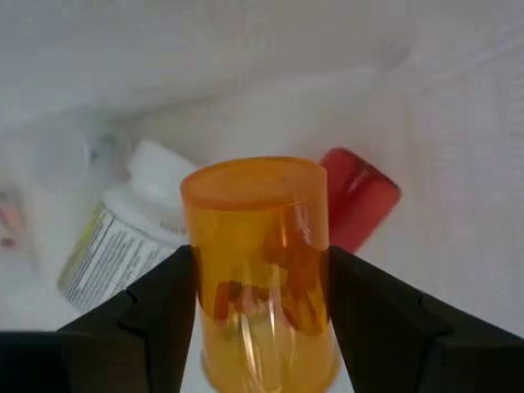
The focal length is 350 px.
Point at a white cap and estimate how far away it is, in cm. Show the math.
Location: (158, 167)
Opposite edges: (148, 197), (170, 150)
Apparent span = √((170 − 148)² + (197 − 150)²) = 52 px
Physical span ≈ 3.0 cm
Depth = focal length × physical span / apparent span = 350 × 3.0 / 52 = 20.2 cm
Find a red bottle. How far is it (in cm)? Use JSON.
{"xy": [361, 191], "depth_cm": 16.8}
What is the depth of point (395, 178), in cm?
20.0
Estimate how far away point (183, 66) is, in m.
0.197
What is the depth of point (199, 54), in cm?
19.5
